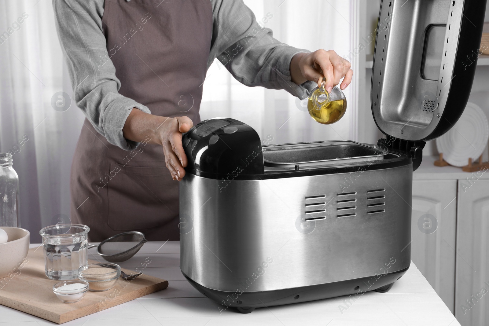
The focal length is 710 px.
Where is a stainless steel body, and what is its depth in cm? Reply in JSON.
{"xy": [295, 228], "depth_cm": 112.9}
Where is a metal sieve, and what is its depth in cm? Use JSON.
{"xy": [120, 246], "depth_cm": 139.1}
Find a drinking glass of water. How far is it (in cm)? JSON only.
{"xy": [64, 250], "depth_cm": 126.3}
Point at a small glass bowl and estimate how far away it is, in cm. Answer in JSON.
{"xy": [100, 276], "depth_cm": 121.1}
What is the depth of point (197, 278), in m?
1.166
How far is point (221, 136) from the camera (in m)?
1.120
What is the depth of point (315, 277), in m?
1.157
